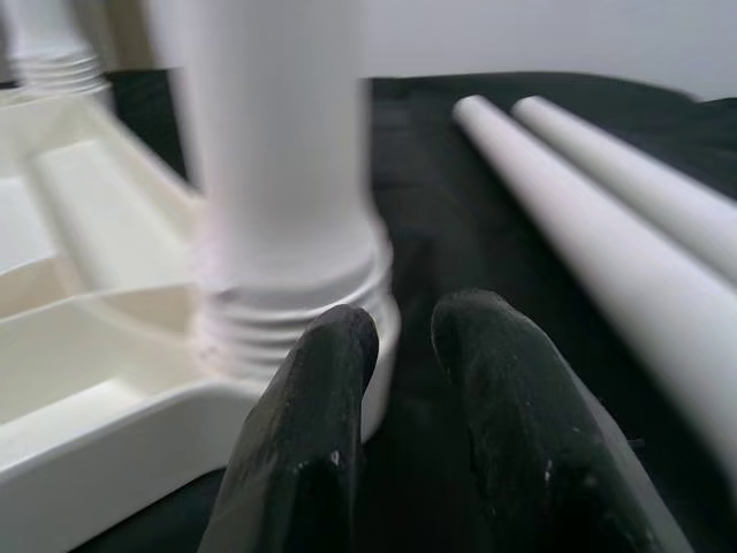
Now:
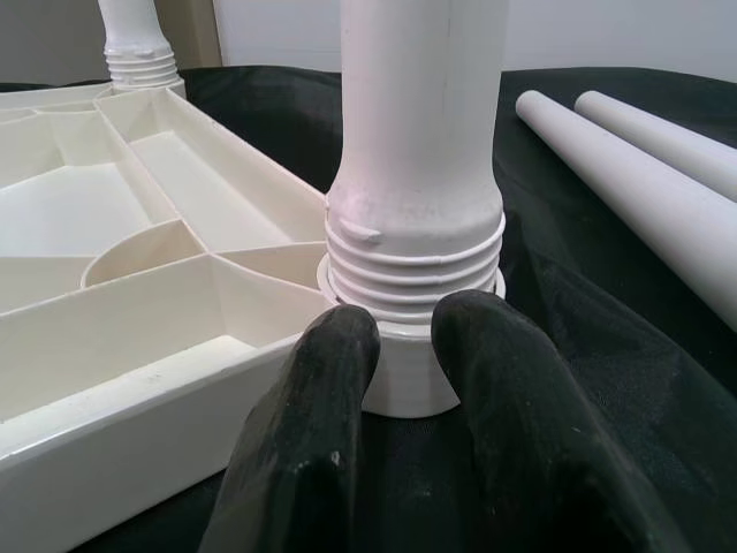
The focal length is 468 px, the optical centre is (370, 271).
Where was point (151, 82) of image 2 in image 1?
[66, 88]
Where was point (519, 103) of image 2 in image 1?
[457, 109]
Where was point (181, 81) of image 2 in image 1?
[105, 85]
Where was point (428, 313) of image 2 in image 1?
hidden
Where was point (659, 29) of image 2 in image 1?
[598, 35]
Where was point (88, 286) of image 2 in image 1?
out of view
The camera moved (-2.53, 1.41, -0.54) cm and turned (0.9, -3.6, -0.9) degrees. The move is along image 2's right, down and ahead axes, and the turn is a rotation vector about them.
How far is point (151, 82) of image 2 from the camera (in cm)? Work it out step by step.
In image 1: (66, 88)
Lens distortion: small
Without the rotation = (66, 88) rotated by (-0.9, 3.6, 0.9) degrees = (111, 99)
Disparity in x = 111 - 151 = -40 px
Pixels from centre = 111 - 370 = -259 px
Depth = (focal length * move right - pixels from centre * move ahead) / disparity = (468 * (-2.53) - (-259) * (-0.54)) / (-40) = (-1184.04 - 139.86) / (-40) = -1323.9 / (-40) = 33.1 cm
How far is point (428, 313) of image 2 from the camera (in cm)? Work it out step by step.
In image 1: hidden, so can't triangulate
Depth by eye ≈ 10.5 cm
